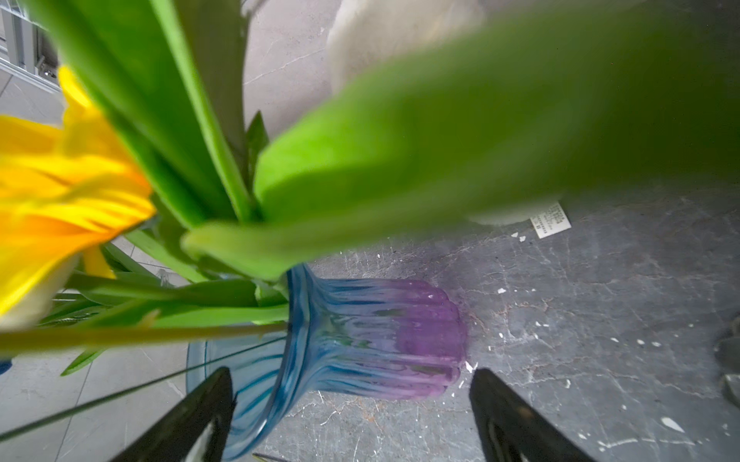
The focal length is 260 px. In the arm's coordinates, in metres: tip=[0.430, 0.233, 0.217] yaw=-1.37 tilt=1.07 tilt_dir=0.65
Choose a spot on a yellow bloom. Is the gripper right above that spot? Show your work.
Yellow bloom: at (59, 200)
Going straight down, the gripper lands at: (494, 371)
Gap right in the image ≈ -0.013 m
Gap up in the image ≈ 0.033 m
Image right, in the arm's axes = (cos(yaw), sin(yaw)) = (cos(-1.37), sin(-1.37)) = (0.199, -0.980)
Image up, in the arm's axes = (-sin(yaw), cos(yaw)) = (0.980, 0.199)
Move = gap right × image right + gap up × image up = -0.013 × (0.199, -0.980) + 0.033 × (0.980, 0.199) = (0.030, 0.019) m
New position = tip + move = (0.430, 0.233) + (0.030, 0.019) = (0.460, 0.252) m
Length of the move = √(0.030² + 0.019²) = 0.036 m
Lined up (within 0.02 m)? 0.036 ≥ 0.02, so no
